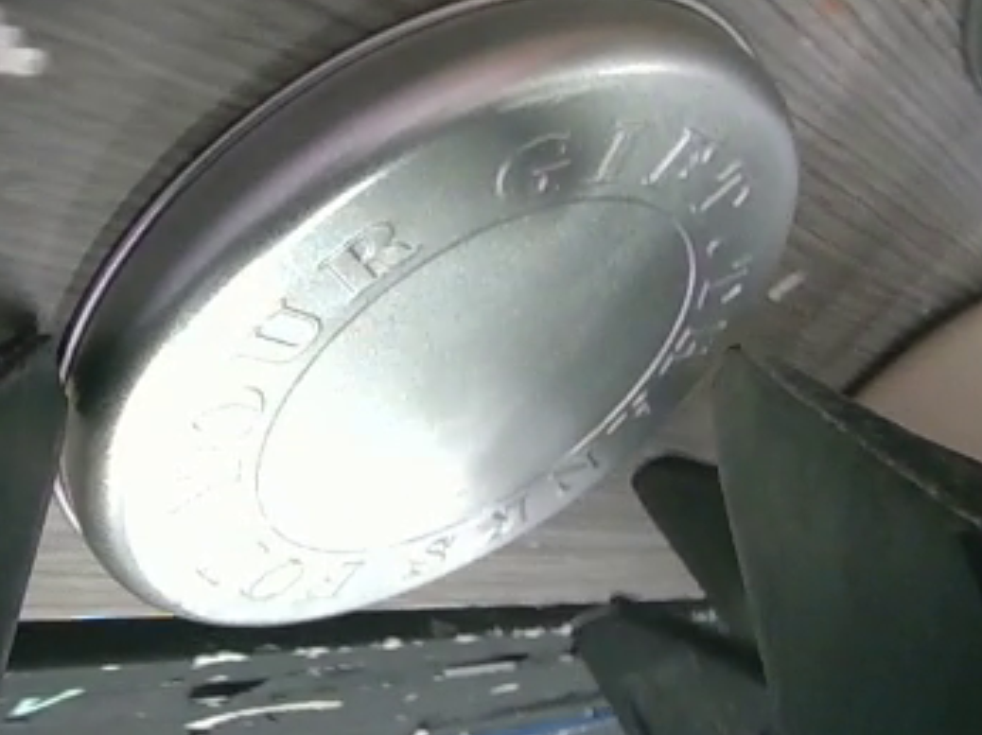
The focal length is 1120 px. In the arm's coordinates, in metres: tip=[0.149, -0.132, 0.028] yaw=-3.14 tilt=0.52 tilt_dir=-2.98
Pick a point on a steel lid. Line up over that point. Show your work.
Steel lid: pixel (447, 273)
Spot straight below the gripper: (361, 327)
Error right in the image ≈ 0.013 m
Error up in the image ≈ 0.005 m
Image right, in the arm's axes = (cos(yaw), sin(yaw)) = (cos(-3.14), sin(-3.14)) = (-1.000, -0.002)
Image up, in the arm's axes = (-sin(yaw), cos(yaw)) = (0.002, -1.000)
Move = error right · image right + error up · image up = 0.013 · (-1.000, -0.002) + 0.005 · (0.002, -1.000) = (-0.013, -0.005) m
Target = tip + move = (0.149, -0.132) + (-0.013, -0.005) = (0.136, -0.137) m
Distance to move = √((-0.013)² + (-0.005)²) = 0.014 m
Lined up before moving (within 0.02 m)? 0.014 < 0.02, so yes
